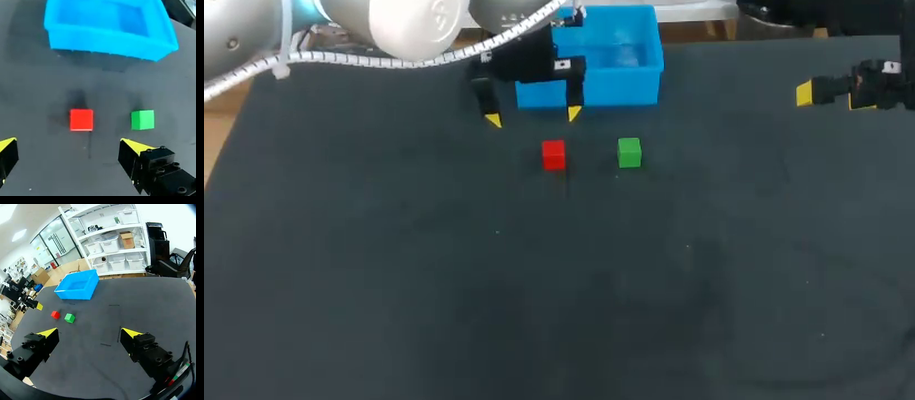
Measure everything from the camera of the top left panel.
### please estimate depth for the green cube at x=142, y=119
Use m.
0.216

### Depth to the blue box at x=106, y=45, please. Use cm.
21.9

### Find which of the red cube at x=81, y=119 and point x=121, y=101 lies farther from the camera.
point x=121, y=101

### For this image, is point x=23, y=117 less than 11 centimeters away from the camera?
No

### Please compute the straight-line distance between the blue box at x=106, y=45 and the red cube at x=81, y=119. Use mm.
123

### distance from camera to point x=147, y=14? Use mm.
281

